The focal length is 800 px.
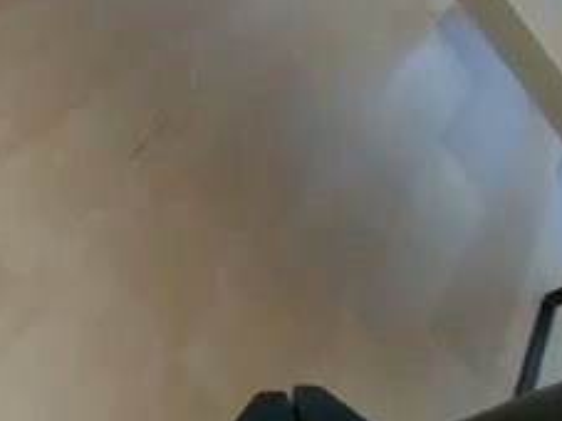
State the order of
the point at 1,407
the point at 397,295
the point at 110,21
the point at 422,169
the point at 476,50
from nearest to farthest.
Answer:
the point at 1,407, the point at 110,21, the point at 397,295, the point at 422,169, the point at 476,50

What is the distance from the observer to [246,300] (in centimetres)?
32.1

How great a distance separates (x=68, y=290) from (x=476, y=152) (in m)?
0.333

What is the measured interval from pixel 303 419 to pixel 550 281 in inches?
17.99

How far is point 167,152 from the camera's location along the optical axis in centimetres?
32.8

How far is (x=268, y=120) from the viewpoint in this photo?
387 mm

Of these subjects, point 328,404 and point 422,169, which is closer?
point 328,404

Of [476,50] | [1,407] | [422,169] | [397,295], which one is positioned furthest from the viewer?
[476,50]

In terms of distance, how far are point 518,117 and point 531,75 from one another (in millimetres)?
364

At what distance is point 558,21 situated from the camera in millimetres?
265

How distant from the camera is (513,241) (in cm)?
50.7

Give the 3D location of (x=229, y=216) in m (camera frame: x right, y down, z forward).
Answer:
(-0.022, 0.003, 0.336)

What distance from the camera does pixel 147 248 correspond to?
0.973 ft

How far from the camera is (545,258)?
53.0 centimetres

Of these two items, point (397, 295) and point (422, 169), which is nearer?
point (397, 295)

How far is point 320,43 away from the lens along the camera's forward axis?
0.453 meters

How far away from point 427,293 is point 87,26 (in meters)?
0.211

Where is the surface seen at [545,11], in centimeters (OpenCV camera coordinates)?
(8.0, -6.0, 26.1)

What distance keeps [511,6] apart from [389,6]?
0.299m

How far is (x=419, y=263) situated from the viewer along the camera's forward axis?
42.2 centimetres

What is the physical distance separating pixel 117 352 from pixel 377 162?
0.707 feet

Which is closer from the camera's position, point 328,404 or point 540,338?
point 328,404

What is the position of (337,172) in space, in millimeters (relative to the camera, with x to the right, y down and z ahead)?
(27, -18, 408)
